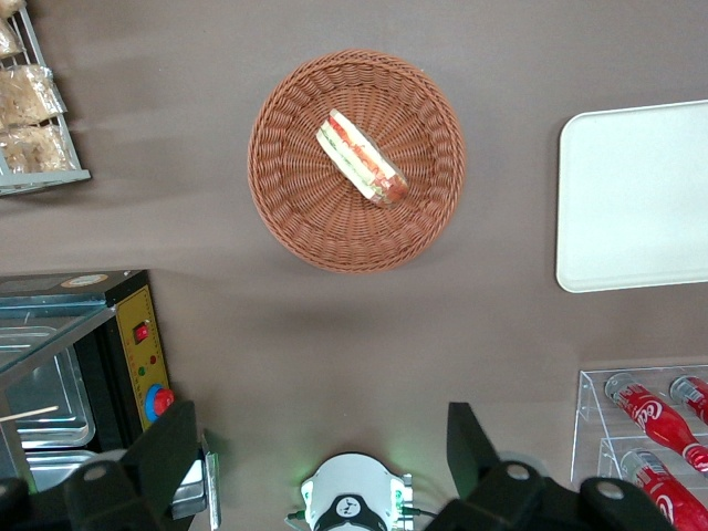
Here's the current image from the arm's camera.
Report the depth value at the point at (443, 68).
Approximately 589 millimetres.
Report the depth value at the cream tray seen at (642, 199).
Approximately 629 millimetres.
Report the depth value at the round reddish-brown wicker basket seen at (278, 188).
Approximately 621 millimetres.
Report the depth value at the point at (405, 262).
Approximately 669 millimetres.
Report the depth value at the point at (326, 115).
Approximately 601 millimetres.
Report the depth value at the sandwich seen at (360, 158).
Approximately 536 millimetres.
